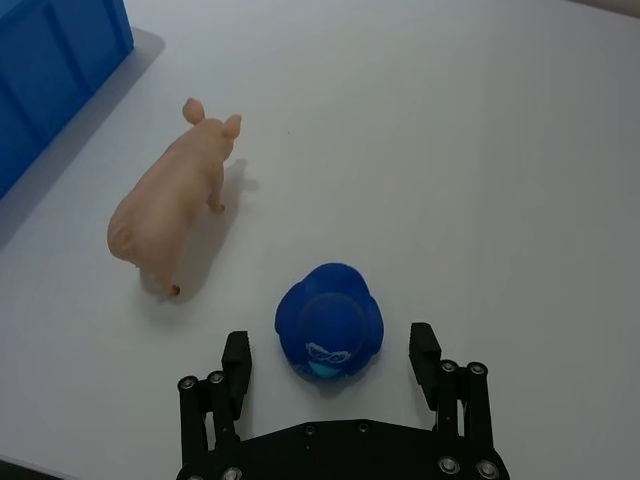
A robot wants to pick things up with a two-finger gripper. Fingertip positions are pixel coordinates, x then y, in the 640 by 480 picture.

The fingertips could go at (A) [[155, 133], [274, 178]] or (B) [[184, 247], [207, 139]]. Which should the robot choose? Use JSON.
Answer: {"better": "A", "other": "finger_hits_object"}

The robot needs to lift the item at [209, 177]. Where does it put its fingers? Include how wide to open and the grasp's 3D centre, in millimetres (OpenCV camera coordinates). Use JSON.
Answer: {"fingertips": [[127, 173], [264, 209]], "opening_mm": 73, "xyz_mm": [-62, -25, 202]}

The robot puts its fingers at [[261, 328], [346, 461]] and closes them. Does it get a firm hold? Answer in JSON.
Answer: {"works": false, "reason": "slips"}

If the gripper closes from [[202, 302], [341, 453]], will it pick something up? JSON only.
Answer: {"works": false, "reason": "slips"}

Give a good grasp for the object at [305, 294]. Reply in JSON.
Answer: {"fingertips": [[259, 293], [400, 361]]}

